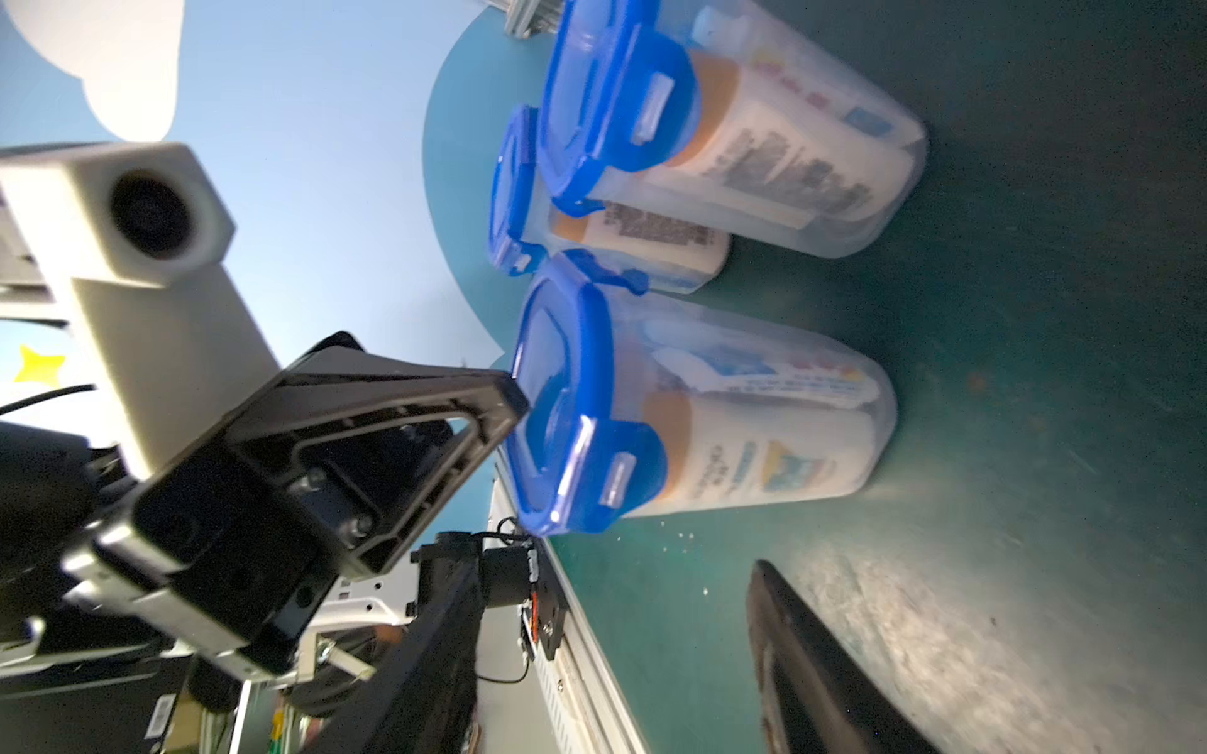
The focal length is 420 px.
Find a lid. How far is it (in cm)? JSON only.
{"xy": [588, 462], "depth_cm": 11.5}
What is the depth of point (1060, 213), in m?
0.14
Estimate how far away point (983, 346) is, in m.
0.15
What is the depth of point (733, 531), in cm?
25.2
